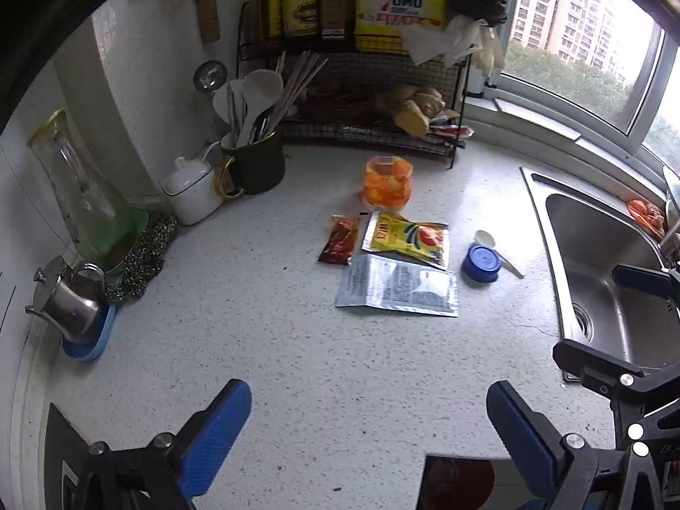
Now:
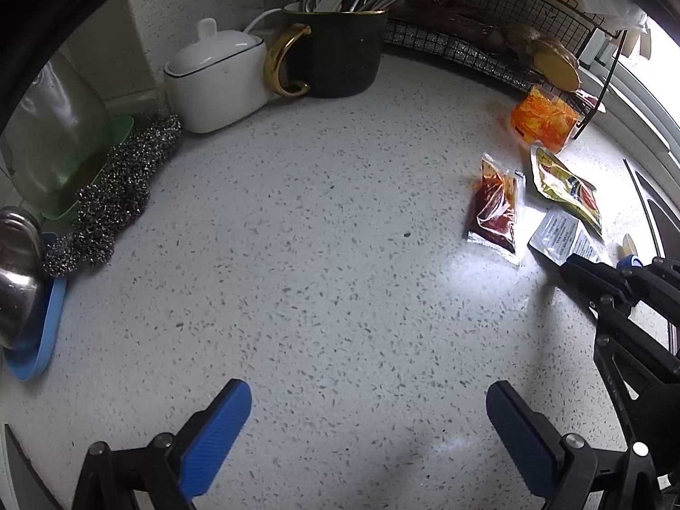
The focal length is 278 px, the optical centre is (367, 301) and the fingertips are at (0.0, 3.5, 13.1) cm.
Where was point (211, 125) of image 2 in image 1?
[193, 220]
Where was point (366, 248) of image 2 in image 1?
[264, 278]
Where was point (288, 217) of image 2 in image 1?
[230, 267]
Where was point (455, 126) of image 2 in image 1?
[330, 195]
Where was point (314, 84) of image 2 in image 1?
[246, 188]
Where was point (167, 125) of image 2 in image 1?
[169, 222]
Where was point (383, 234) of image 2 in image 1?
[273, 270]
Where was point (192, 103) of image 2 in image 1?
[181, 208]
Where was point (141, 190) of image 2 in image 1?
[159, 258]
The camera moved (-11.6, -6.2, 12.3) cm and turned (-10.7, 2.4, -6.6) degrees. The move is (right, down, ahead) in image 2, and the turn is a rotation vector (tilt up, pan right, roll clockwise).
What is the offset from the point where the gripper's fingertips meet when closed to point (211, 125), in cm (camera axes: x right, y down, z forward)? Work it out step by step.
Match in image 1: (193, 220)
Lens distortion: too large to triangulate
Estimated depth ≈ 15.2 cm
Right of the camera ≈ -11.6 cm
Down from the camera ≈ -13.1 cm
From the fingertips = (right, down, depth) - fingertips = (-11.6, -13.1, 15.2) - (0.0, 3.5, 13.1) = (-11.6, -16.6, 2.1) cm
If I closed now, would that point be between the fingertips? no
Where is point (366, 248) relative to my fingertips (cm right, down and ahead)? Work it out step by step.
Match in image 1: (264, 278)
Lens distortion: too large to triangulate
Estimated depth ≈ 14.6 cm
Right of the camera = (x - centre x) · depth / focal length = (366 - 367) · 14.6 / 278 = -0.1 cm
Down from the camera = (y - centre y) · depth / focal length = (248 - 301) · 14.6 / 278 = -2.8 cm
From the fingertips = (right, down, depth) - fingertips = (-0.1, -2.8, 14.6) - (0.0, 3.5, 13.1) = (-0.1, -6.3, 1.5) cm
If I closed now, would that point be between the fingertips? no
